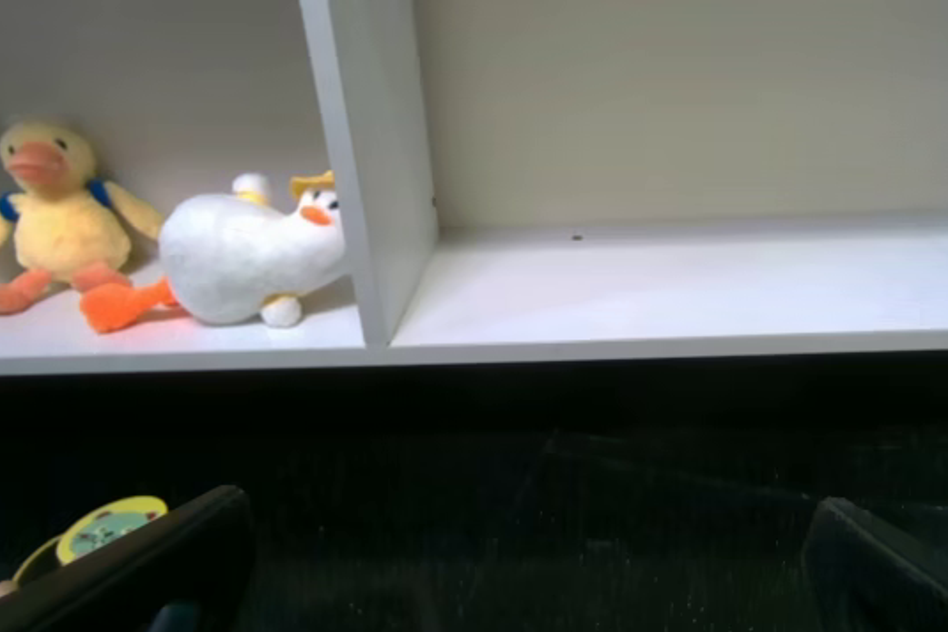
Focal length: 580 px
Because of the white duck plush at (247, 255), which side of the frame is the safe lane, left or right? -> right
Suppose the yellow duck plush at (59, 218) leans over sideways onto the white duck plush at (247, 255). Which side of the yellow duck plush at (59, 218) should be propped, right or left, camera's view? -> right
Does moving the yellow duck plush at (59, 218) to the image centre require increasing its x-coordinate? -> yes
